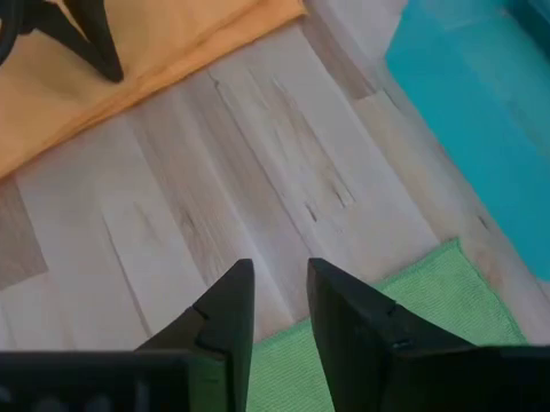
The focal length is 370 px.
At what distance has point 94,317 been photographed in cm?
22.7

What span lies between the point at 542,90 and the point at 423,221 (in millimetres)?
183

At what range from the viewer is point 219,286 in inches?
3.26

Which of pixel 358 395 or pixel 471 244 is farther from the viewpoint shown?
pixel 471 244

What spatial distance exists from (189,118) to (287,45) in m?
0.120

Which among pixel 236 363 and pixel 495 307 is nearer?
pixel 236 363

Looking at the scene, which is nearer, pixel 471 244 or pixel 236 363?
pixel 236 363

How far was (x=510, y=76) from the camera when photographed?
0.362m

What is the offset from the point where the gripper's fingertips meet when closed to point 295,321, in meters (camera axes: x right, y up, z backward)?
(0.012, -0.059, -0.145)

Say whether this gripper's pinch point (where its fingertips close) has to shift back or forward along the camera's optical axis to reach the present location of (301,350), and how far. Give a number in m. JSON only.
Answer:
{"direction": "forward", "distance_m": 0.139}

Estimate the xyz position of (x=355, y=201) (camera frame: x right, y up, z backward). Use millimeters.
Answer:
(62, 3, -298)

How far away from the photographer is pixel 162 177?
0.885 ft

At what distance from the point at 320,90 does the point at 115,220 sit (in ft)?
0.665

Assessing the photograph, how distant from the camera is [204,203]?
0.270 meters

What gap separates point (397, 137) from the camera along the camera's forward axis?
32.9 centimetres

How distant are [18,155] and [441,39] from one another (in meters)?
0.326

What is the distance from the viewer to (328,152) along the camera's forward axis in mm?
309

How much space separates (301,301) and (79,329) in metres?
0.147

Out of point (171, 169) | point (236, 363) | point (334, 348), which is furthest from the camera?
point (171, 169)

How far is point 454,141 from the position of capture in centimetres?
32.3

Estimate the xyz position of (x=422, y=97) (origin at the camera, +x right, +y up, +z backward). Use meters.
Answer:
(0.127, 0.094, -0.335)

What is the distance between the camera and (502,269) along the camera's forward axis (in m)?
0.306

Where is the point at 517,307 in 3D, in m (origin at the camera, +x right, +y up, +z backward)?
(0.184, -0.077, -0.297)

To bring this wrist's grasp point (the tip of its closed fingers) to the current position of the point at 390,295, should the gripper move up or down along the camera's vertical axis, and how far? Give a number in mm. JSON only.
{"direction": "down", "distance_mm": 46}

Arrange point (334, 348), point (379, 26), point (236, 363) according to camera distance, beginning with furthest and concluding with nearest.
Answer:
point (379, 26) > point (334, 348) > point (236, 363)

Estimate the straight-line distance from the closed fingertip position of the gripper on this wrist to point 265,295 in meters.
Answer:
0.153

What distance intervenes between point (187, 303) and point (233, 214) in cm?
7.1
